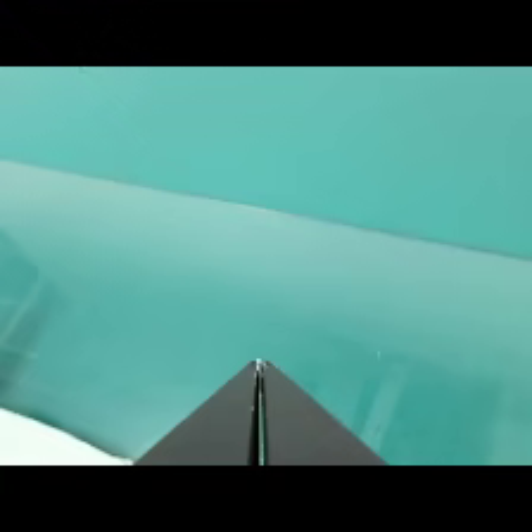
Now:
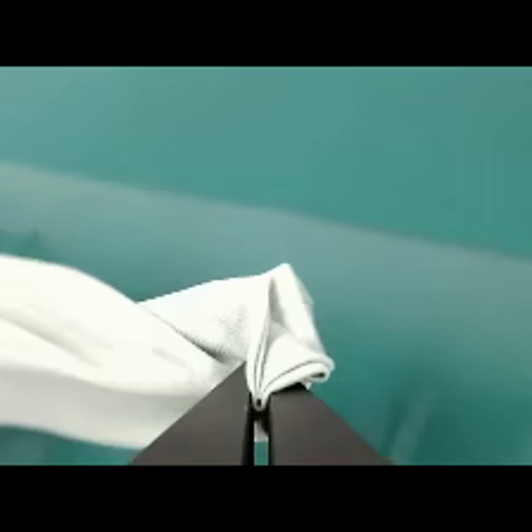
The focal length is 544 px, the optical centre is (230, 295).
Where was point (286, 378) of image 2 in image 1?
moved
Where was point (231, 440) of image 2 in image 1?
on the gripper
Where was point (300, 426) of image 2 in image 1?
on the gripper
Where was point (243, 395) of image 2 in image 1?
on the gripper
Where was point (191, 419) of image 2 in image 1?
on the gripper
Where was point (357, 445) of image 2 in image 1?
on the gripper
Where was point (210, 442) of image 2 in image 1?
on the gripper
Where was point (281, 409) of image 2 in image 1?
on the gripper
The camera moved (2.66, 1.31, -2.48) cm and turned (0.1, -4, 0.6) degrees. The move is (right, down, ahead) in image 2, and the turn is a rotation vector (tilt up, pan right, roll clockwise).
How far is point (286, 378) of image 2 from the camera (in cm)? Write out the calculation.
Match in image 1: it moved, so can't triangulate
Depth by eye ≈ 15.0 cm
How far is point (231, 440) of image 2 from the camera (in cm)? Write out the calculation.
Match in image 1: it moves with the camera, so can't triangulate
Depth by eye ≈ 11.7 cm
